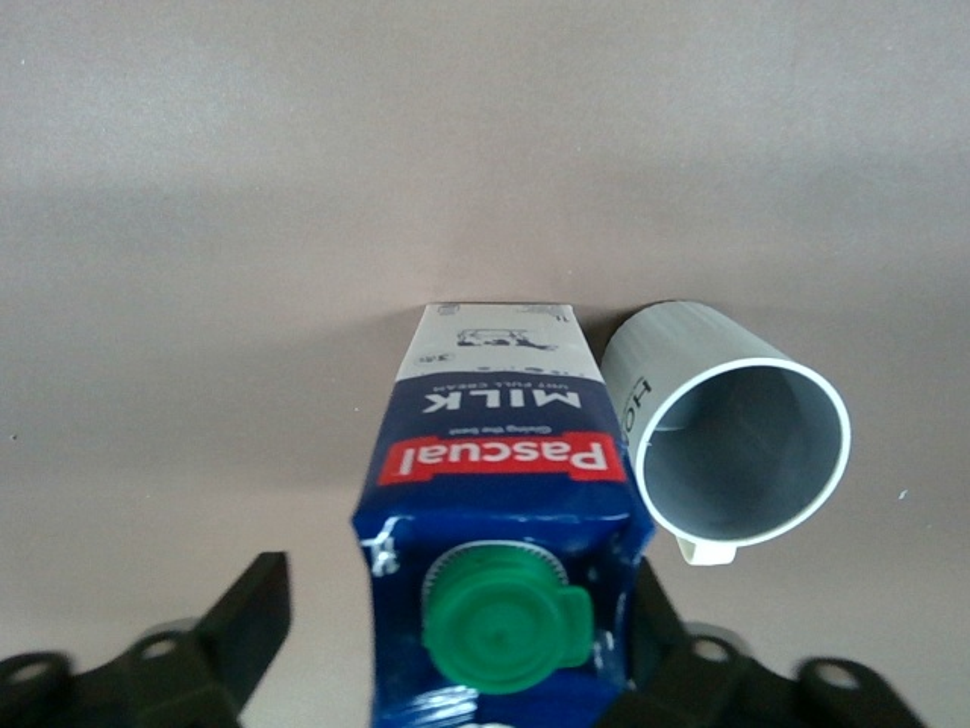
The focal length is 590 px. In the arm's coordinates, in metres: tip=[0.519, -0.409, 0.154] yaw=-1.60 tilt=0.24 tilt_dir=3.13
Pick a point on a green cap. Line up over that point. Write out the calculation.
Green cap: pixel (506, 622)
Going straight down, the gripper lands at: (453, 592)
Gap right in the image ≈ 0.014 m
Gap up in the image ≈ 0.023 m (measured in the arm's xy plane; from this camera angle, the point appears below the landing spot)
Image right, in the arm's axes = (cos(yaw), sin(yaw)) = (cos(-1.60), sin(-1.60)) = (-0.029, -1.000)
Image up, in the arm's axes = (-sin(yaw), cos(yaw)) = (1.000, -0.029)
Move = gap right * image right + gap up * image up = 0.014 * (-0.029, -1.000) + 0.023 * (1.000, -0.029) = (0.023, -0.015) m
Target = tip + move = (0.519, -0.409) + (0.023, -0.015) = (0.542, -0.424) m
Length of the move = sqrt(0.023^2 + (-0.015)^2) = 0.027 m
Lined up to begin with (within 0.02 m)? 0.027 >= 0.02, so no
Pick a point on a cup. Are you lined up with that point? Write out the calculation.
Cup: pixel (735, 431)
Going straight down, the gripper lands at: (453, 592)
Gap right in the image ≈ 0.140 m
Gap up in the image ≈ -0.019 m (measured in the arm's xy plane; from this camera angle, the point appears above the landing spot)
Image right, in the arm's axes = (cos(yaw), sin(yaw)) = (cos(-1.60), sin(-1.60)) = (-0.029, -1.000)
Image up, in the arm's axes = (-sin(yaw), cos(yaw)) = (1.000, -0.029)
Move = gap right * image right + gap up * image up = 0.140 * (-0.029, -1.000) + (-0.019) * (1.000, -0.029) = (-0.023, -0.139) m
Target = tip + move = (0.519, -0.409) + (-0.023, -0.139) = (0.496, -0.548) m
Length of the move = sqrt((-0.023)^2 + (-0.139)^2) = 0.141 m
Lined up (within 0.02 m)? 0.141 >= 0.02, so no
